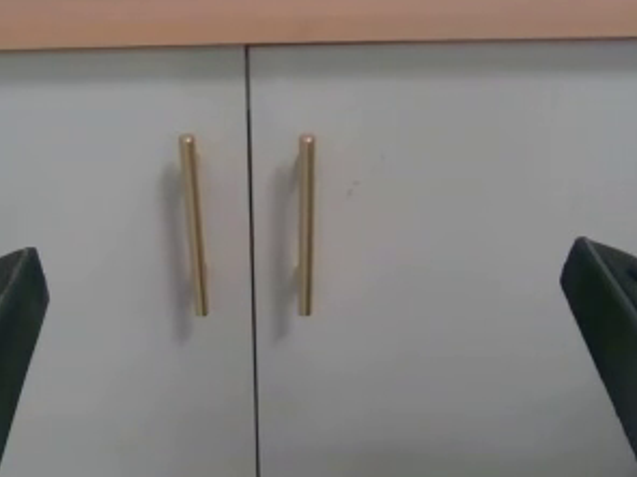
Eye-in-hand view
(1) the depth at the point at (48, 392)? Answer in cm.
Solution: Maybe 60.0 cm.
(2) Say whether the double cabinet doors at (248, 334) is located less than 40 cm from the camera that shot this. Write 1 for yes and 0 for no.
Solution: 0
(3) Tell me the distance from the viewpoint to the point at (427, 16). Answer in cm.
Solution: It's about 46.0 cm away.
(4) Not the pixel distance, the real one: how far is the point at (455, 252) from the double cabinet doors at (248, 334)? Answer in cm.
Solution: Around 18.2 cm, point to point.
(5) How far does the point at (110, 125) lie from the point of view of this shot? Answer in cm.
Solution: The camera is 48.1 cm from the point at (110, 125).
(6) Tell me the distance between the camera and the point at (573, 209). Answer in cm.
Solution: It's 54.9 cm away.
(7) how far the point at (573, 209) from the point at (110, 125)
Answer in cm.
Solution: Around 34.9 cm, point to point.
